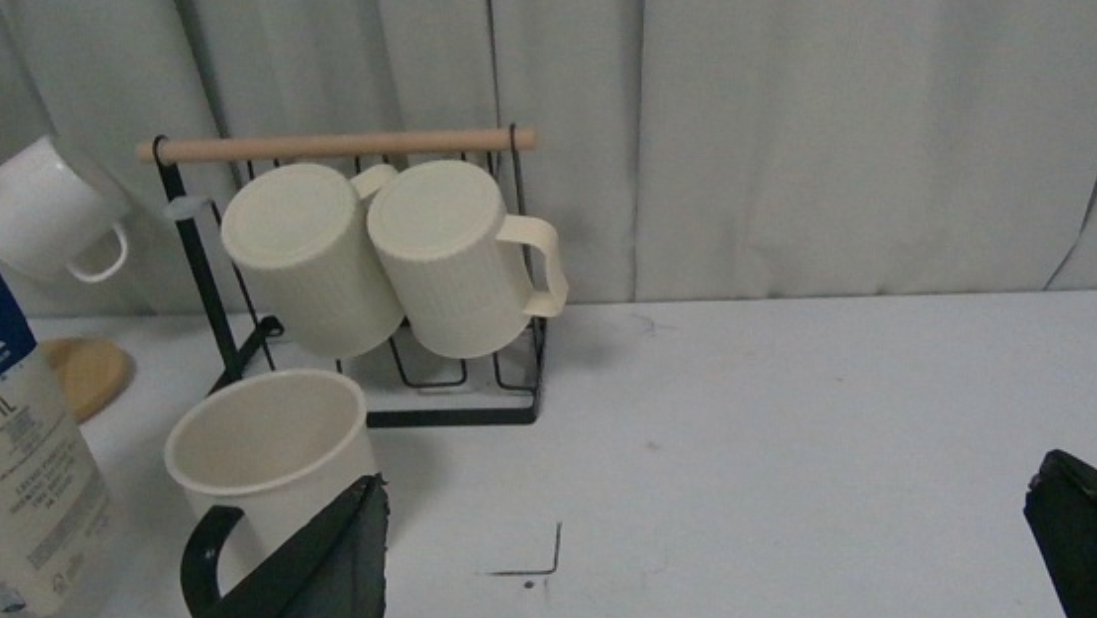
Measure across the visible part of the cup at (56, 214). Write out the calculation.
Physical size: about 7.8 cm
Edge pixels: (20, 272), (88, 165)
Size in pixels = sqrt((88 - 20)^2 + (272 - 165)^2) = 127 px
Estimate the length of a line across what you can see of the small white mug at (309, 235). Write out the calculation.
Physical size: about 11.8 cm
Edge pixels: (304, 163), (318, 354)
Size in pixels = sqrt((318 - 304)^2 + (354 - 163)^2) = 192 px
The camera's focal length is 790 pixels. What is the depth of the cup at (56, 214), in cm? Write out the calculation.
Distance = focal length * physical size / size in pixels = 790 * 7.8 / 127 = 48.5 cm
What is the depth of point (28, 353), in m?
0.341
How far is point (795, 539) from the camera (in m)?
0.437
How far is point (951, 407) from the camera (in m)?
0.532
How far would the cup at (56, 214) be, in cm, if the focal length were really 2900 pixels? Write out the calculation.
Distance = focal length * physical size / size in pixels = 2900 * 7.8 / 127 = 178.1 cm
